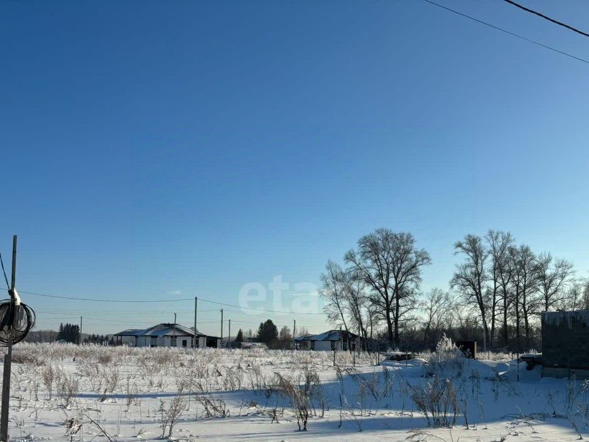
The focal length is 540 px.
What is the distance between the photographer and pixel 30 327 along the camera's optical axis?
295 inches

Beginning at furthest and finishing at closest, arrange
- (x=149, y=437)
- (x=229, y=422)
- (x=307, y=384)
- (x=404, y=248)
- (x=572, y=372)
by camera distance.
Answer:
(x=404, y=248) > (x=572, y=372) > (x=307, y=384) > (x=229, y=422) > (x=149, y=437)

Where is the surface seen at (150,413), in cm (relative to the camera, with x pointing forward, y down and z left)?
(1003, 357, 267)

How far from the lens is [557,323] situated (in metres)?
19.8

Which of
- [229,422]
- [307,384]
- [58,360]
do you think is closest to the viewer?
[229,422]

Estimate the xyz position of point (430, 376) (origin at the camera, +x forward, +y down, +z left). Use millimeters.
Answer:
(19628, 5698, -5000)

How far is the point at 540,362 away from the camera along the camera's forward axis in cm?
2095

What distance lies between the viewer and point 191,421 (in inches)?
359

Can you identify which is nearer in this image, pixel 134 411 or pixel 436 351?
pixel 134 411

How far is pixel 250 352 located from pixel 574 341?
33492mm

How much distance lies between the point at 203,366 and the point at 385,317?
120 ft

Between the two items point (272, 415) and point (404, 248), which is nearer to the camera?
point (272, 415)

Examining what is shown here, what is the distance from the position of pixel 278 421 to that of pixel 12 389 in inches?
285

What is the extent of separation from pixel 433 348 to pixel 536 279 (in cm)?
1573

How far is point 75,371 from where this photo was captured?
19370mm

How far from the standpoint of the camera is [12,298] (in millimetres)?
7090

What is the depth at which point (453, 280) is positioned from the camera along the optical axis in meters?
56.4

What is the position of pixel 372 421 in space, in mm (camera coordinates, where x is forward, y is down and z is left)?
(9359, 3498, -1362)

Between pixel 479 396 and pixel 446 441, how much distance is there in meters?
6.91

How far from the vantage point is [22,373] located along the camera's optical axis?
55.1 ft

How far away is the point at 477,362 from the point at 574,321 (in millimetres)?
4230

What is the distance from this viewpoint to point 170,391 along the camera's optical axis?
1406cm
